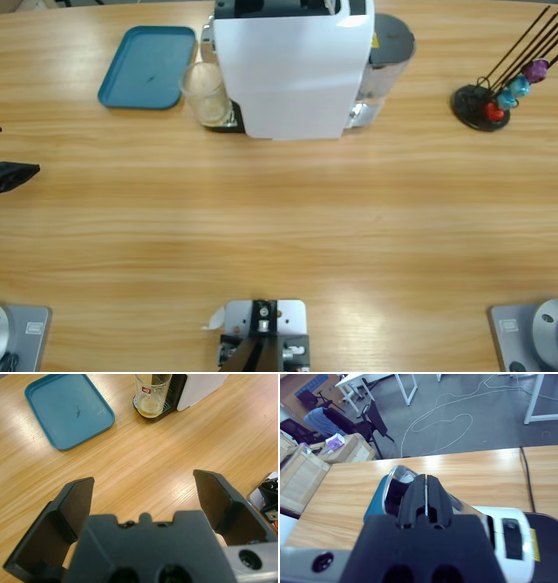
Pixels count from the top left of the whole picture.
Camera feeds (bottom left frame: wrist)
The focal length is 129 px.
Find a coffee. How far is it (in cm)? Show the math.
Pixel: (150, 406)
Opposite edges: (138, 406), (162, 406)
Size in the image = 162 - 138 = 24 px
True size: about 5.7 cm
Depth = focal length * true size / size in the image = 129 * 5.7 / 24 = 30.6 cm
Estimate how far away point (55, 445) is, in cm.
30.9
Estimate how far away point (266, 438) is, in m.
0.348
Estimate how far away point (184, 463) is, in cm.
32.1
